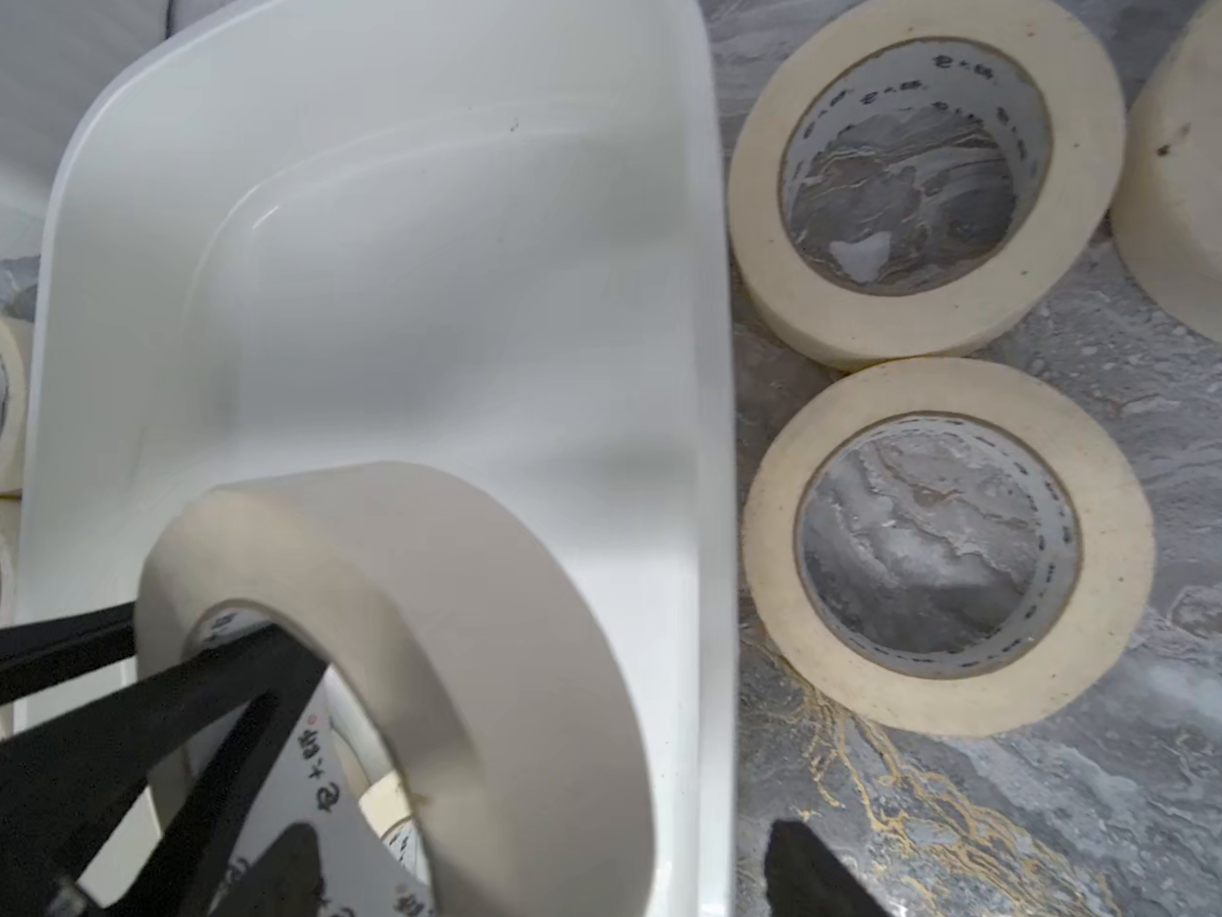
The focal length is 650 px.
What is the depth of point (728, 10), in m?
0.279
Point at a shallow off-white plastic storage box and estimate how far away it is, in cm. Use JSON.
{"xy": [390, 246], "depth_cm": 34.0}
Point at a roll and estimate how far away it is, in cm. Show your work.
Position in the image: (973, 50)
Endpoints: (800, 49), (1044, 293)
Size in the image = √((1044 - 800)² + (293 - 49)²) = 345 px
Real size ≈ 11.5 cm
Depth = focal length · real size / size in the image = 650 · 11.5 / 345 = 21.7 cm
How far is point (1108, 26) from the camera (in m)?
0.228
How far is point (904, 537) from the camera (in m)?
0.245
